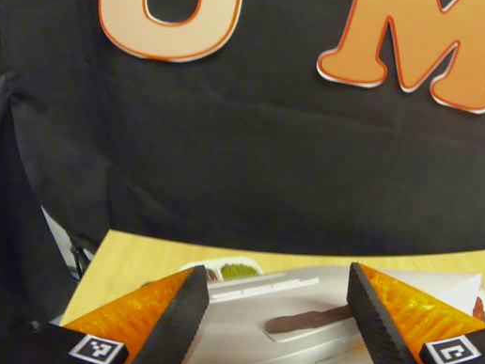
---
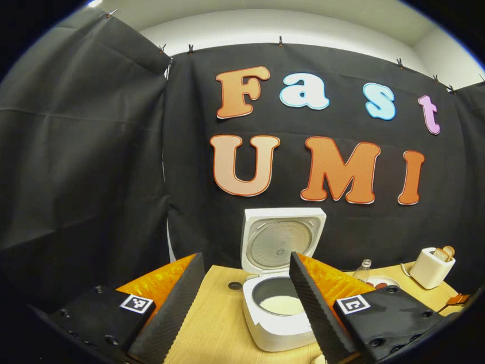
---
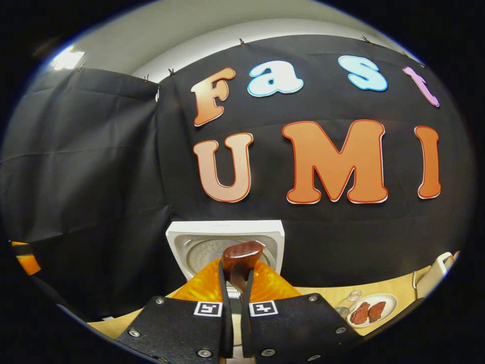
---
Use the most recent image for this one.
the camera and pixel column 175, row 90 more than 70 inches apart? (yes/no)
no

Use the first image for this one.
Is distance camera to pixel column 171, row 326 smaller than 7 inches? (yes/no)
yes

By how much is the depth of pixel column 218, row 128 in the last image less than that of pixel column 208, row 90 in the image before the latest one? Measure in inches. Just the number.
6.9

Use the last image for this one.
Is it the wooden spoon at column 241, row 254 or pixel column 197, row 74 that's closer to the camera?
wooden spoon at column 241, row 254

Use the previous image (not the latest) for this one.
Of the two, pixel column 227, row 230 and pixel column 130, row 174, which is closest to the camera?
pixel column 130, row 174

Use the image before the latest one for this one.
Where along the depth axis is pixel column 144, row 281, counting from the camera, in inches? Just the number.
3.6

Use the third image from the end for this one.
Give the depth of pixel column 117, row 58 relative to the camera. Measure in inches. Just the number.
18.6

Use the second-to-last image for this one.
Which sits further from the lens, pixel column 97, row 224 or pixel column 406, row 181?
pixel column 406, row 181

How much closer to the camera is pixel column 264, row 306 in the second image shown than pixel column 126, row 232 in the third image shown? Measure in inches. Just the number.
8.0

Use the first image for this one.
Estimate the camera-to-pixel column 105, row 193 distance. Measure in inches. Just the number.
29.7

